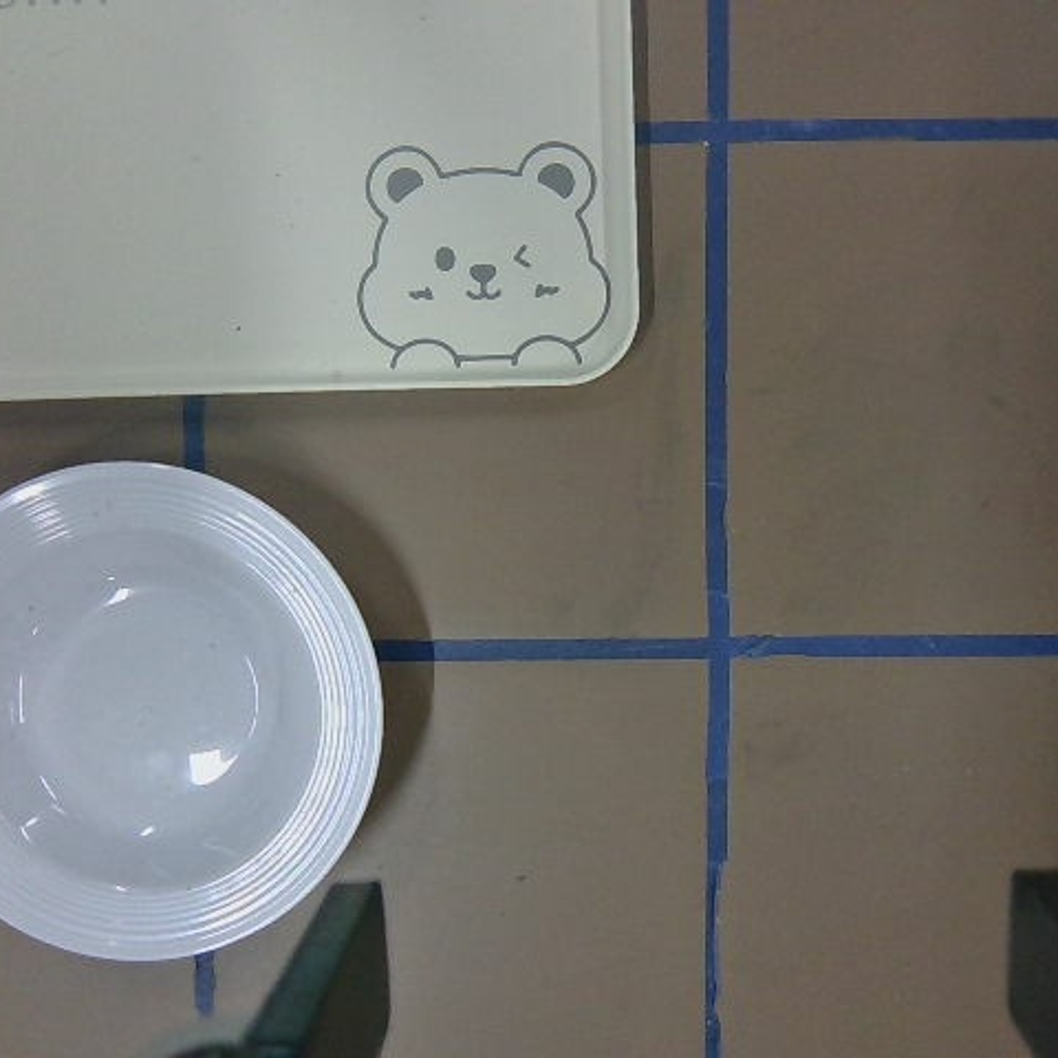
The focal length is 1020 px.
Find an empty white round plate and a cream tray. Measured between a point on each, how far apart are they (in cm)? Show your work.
Empty white round plate: at (137, 739), depth ~ 48.0 cm
Cream tray: at (173, 221), depth ~ 47.1 cm
Offset in the image plane ~ 24.3 cm
Depth offset = 48.0 - 47.1 = 0.9 cm
Total distance = sqrt(offset in the image plane**2 + depth offset**2) = sqrt(24.3**2 + 0.9**2) = 24.3 cm
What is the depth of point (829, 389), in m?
0.475
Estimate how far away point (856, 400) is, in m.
0.476
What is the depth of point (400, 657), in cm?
48.3
